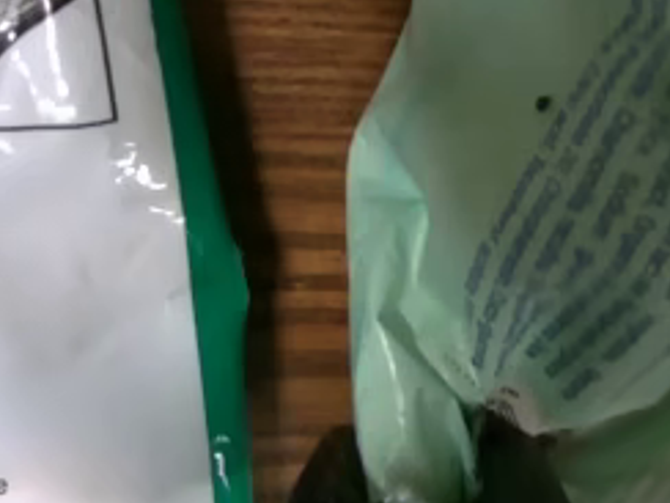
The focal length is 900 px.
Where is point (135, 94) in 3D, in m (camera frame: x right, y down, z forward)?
(-0.017, -0.014, 0.080)

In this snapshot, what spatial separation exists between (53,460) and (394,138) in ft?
0.16

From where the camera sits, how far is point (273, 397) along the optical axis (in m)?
0.11

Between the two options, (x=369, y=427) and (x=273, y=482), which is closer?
(x=369, y=427)

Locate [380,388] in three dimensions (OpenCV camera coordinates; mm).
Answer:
(5, 14, 95)

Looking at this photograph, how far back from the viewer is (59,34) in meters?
0.07

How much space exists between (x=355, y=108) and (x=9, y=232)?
0.119 feet

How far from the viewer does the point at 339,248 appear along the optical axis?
10.4 cm

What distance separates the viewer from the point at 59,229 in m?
0.08

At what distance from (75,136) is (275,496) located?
0.06m

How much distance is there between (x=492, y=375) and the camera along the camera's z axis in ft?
0.33

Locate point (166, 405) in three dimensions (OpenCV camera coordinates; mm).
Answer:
(-17, 16, 97)

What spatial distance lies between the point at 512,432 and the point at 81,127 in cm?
5.1

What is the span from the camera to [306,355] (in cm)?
10.9

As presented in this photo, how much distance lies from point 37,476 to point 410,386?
0.130 feet

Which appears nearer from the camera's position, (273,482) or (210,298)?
(210,298)

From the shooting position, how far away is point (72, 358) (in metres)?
0.09

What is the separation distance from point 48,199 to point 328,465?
3.5cm

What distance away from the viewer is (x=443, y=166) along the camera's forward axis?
0.310ft

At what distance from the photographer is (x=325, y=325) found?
0.354ft
